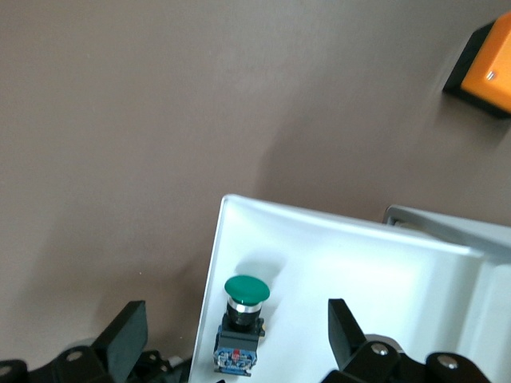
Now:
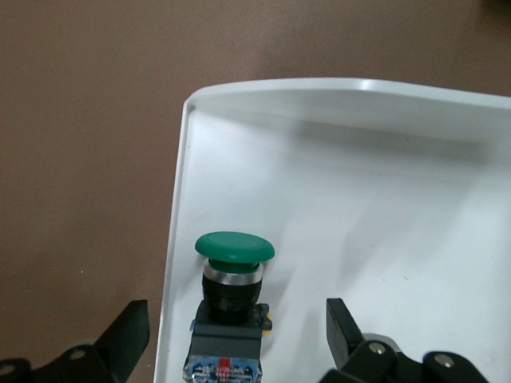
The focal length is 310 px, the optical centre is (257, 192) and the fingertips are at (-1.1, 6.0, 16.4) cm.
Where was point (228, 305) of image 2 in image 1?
[241, 322]
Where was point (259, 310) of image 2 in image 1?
[258, 323]
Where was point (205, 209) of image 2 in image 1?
[230, 257]
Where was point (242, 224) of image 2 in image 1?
[252, 271]
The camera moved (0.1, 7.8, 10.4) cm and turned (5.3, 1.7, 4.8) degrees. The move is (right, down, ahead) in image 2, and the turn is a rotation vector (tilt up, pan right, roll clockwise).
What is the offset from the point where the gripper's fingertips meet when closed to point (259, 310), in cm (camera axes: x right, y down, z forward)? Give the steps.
In image 1: (258, 323)
Lens distortion: small
Corrected for the turn = (258, 323) rotated by (-5.3, -1.7, -4.8) degrees = (261, 358)
Shift in y = 358 - 310 = 48 px
Pixels from centre = 358 - 192 = 166 px
Depth = (focal length * move down - pixels from centre * move ahead) / shift = (310 * 7.8 - 166 * 10.4) / 48 = (2418 - 1726.4) / 48 = 691.6 / 48 = 14.4 cm
Right of the camera = (x - centre x) * depth / focal length = (259 - 257) * 14.4 / 310 = 0.1 cm
Down from the camera = (y - centre y) * depth / focal length = (310 - 192) * 14.4 / 310 = 5.5 cm
Offset = (right, down, depth) - fingertips = (0.1, 5.5, 14.4) - (-1.1, 6.0, 16.4) = (1.2, -0.5, -2.0) cm
Between the fingers? yes
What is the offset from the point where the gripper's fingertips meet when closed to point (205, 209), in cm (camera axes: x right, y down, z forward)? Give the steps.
In image 1: (230, 257)
Lens distortion: small
Corrected for the turn = (230, 257) rotated by (-5.3, -1.7, -4.8) degrees = (227, 290)
Shift in y = 290 - 209 = 81 px
Pixels from centre = 290 - 192 = 98 px
Depth = (focal length * move down - pixels from centre * move ahead) / shift = (310 * 7.8 - 98 * 10.4) / 81 = (2418 - 1019.2) / 81 = 1398.8 / 81 = 17.3 cm
Right of the camera = (x - centre x) * depth / focal length = (205 - 257) * 17.3 / 310 = -2.9 cm
Down from the camera = (y - centre y) * depth / focal length = (209 - 192) * 17.3 / 310 = 0.9 cm
Offset = (right, down, depth) - fingertips = (-2.9, 0.9, 17.3) - (-1.1, 6.0, 16.4) = (-1.8, -5.1, 0.9) cm
Between the fingers? no
